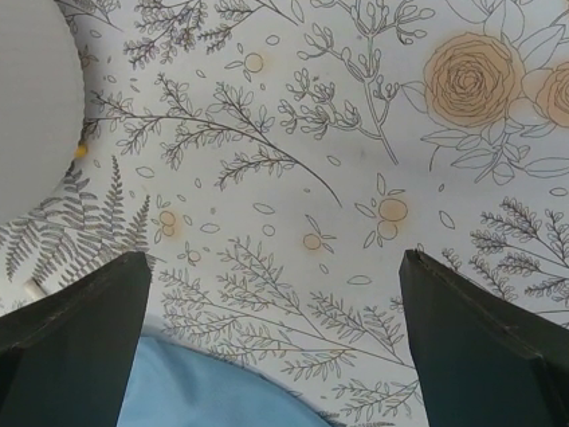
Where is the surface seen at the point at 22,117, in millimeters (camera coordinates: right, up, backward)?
(-107, 39, -211)

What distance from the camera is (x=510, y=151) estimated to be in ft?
0.732

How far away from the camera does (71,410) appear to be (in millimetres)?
97

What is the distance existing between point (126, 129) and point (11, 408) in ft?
0.699

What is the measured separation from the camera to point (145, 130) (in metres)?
0.269

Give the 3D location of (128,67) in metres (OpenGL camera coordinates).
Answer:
(-0.079, 0.074, -0.263)

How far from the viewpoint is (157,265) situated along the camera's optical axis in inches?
11.32

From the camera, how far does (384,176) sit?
0.791 feet

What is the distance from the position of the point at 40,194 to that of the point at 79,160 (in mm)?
35

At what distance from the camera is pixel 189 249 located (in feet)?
0.916

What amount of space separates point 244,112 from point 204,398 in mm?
148

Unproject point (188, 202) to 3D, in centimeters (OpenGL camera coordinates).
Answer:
(-5.0, 0.6, -27.2)

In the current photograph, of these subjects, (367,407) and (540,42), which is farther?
(367,407)

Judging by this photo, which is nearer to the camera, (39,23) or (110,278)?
(110,278)

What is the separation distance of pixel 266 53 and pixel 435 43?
7.5 cm

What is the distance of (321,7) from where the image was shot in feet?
0.753

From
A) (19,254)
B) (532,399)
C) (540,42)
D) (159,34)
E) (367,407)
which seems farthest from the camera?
(19,254)

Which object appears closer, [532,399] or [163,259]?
[532,399]

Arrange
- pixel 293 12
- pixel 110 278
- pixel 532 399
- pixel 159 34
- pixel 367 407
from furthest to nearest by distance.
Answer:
1. pixel 367 407
2. pixel 159 34
3. pixel 293 12
4. pixel 110 278
5. pixel 532 399

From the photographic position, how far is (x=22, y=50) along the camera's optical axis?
20.9 cm

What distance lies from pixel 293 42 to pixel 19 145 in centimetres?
12.6

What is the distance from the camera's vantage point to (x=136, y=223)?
28.5 cm

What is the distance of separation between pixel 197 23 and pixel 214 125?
0.160 feet
